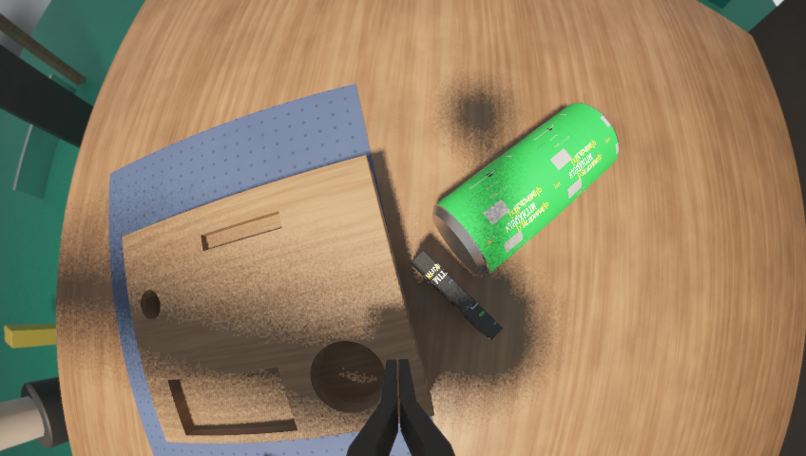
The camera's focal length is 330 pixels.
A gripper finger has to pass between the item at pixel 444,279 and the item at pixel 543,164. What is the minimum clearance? 1.3 cm
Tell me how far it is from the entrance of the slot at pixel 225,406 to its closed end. 1.2 cm
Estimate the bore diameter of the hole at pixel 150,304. 2.1 cm
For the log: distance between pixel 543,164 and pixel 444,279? 8.8 cm
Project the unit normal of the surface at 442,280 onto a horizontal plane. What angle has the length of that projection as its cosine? 89°
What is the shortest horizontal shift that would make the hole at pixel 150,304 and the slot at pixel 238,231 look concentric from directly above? 9.0 cm
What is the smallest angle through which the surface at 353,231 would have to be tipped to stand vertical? 90°
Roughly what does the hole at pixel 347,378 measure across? 4.3 cm
